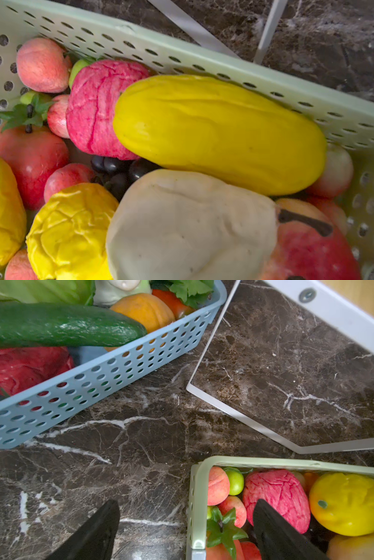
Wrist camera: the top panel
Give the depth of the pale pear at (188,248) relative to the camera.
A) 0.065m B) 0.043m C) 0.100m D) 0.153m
C
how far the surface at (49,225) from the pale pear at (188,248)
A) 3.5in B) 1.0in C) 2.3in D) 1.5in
A
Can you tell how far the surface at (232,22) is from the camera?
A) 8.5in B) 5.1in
A
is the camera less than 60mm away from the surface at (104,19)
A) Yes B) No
B
